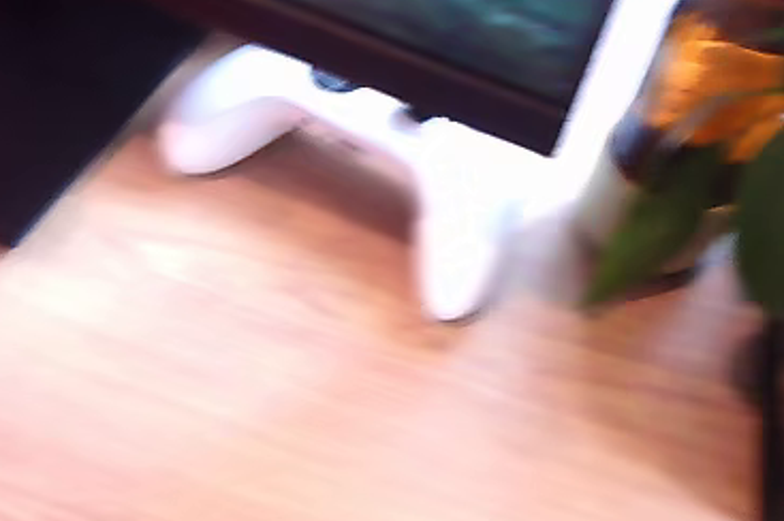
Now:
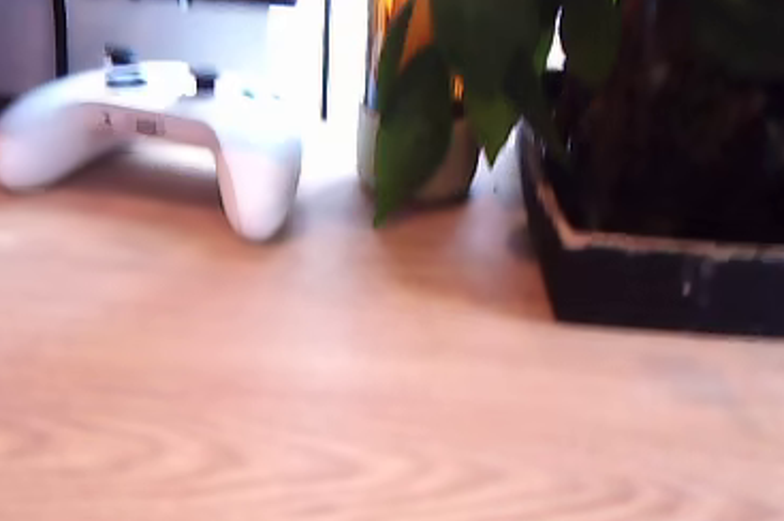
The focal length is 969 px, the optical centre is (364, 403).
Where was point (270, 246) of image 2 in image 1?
[457, 328]
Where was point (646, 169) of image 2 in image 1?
out of view
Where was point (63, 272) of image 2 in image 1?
[225, 333]
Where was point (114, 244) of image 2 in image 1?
[285, 292]
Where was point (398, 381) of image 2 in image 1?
out of view
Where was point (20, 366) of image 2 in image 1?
[167, 494]
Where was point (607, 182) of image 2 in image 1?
out of view
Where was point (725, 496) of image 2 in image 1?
out of view
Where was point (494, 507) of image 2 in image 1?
out of view
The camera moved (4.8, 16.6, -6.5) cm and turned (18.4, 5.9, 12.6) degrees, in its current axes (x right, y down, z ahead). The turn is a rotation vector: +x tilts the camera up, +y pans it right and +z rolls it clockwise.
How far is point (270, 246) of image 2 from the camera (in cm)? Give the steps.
In image 1: (457, 328)
Lens distortion: small
Corrected for the turn = (457, 328) rotated by (-18.4, -5.9, -12.6) degrees = (374, 633)
Disparity in y = 633 - 246 = 387 px
Pixels from centre = 633 - 403 = 230 px
Depth = (focal length × move down - pixels from centre × move ahead) / disparity = (969 × 16.6 - 230 × (-6.5)) / 387 = (16085.4 - (-1495)) / 387 = 17580.4 / 387 = 45.4 cm
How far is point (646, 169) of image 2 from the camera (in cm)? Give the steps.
In image 1: out of view, so can't triangulate
Estimated depth ≈ 44.8 cm
